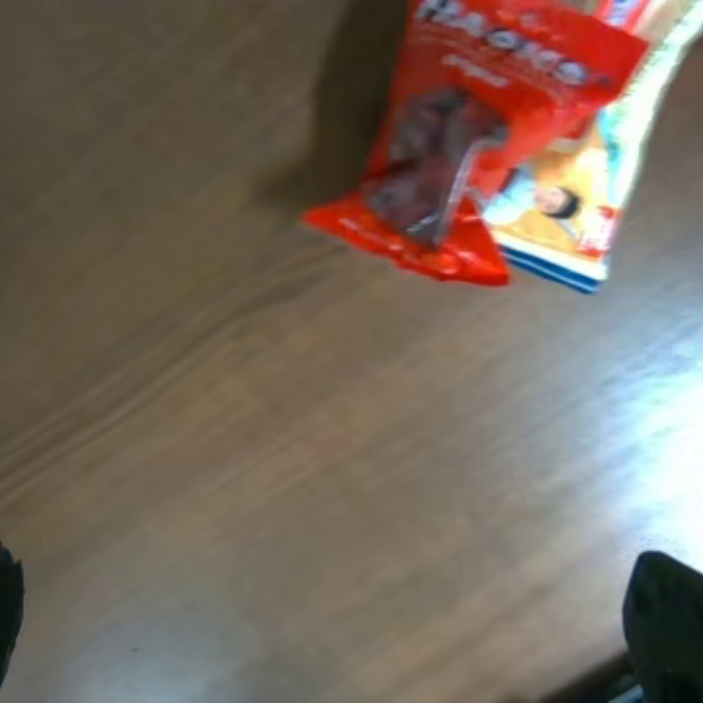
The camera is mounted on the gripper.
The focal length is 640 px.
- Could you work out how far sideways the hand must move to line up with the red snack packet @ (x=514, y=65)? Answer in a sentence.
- The TCP must translate sideways to align with the red snack packet @ (x=514, y=65), by 0.089 meters to the right.
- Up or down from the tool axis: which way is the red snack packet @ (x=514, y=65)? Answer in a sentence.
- In the tool frame, pointing straight at the red snack packet @ (x=514, y=65) requires the gripper to move up.
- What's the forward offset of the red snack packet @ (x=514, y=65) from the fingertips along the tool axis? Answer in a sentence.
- Projected onto the approach axis, the distance from the fingertips to the red snack packet @ (x=514, y=65) comes to 0.252 meters.
